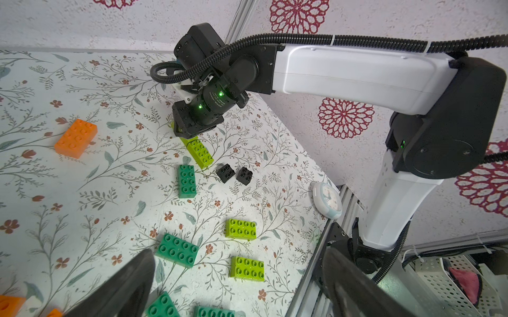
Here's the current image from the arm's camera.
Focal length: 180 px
**In a depth map from this camera where larger values mean farther, would the white clock have a larger value than the lime brick at x=247, y=269?**
Yes

**After rotating the image 180 degrees, would the lime brick at x=247, y=269 be shown lower than the orange lego brick at x=71, y=145?**
No

**The arm must reach the white clock, starting from the orange lego brick at x=71, y=145; which direction across the image is that, left or right?**
Right

**After a horizontal flip of the image, would the white clock sit on the right side of the lime brick at x=247, y=269?**
No

**To widen the gap between the lime brick at x=247, y=269 and the orange lego brick at x=71, y=145, which way in the picture should the lime brick at x=247, y=269 be slid, right or left?**
Right

